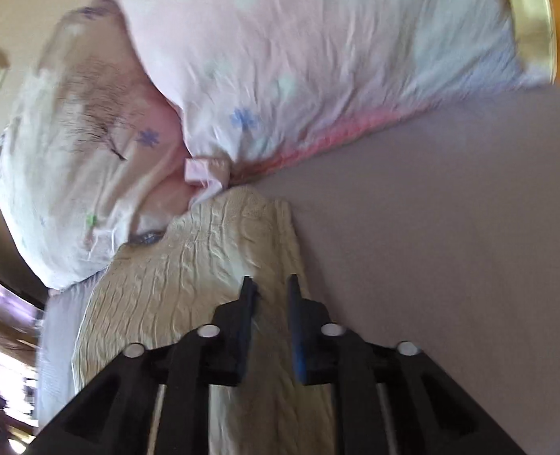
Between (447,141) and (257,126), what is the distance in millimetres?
180

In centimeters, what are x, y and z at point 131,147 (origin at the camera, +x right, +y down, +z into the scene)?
(-16.5, -8.9, 23.1)

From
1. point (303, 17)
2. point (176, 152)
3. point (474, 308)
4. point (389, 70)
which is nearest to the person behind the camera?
point (474, 308)

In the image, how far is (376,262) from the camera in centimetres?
15.3

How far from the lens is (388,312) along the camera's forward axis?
132 millimetres

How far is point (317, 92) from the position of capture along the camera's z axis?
182 millimetres

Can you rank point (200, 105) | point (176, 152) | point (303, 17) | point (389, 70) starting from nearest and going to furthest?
1. point (303, 17)
2. point (389, 70)
3. point (200, 105)
4. point (176, 152)

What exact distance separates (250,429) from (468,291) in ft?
0.470

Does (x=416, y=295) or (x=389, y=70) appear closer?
(x=416, y=295)

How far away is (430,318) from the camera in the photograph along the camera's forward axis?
12.0 centimetres

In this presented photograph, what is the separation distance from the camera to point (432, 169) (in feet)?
0.583

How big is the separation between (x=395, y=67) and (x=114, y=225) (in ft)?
1.165

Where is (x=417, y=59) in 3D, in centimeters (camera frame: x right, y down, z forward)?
(12.1, -14.5, 15.3)

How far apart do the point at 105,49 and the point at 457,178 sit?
36.9 centimetres

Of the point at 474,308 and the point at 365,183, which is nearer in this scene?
the point at 474,308

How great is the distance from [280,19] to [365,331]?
22.2 centimetres

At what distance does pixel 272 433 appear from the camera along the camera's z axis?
0.081 meters

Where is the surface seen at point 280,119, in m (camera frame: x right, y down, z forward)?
(0.001, -0.094, 0.202)

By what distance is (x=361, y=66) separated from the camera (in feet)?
0.536

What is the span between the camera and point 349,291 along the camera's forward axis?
151 millimetres

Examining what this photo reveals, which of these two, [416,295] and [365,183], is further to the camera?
[365,183]

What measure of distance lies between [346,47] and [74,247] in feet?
1.384

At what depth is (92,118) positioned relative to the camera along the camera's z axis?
0.647 feet
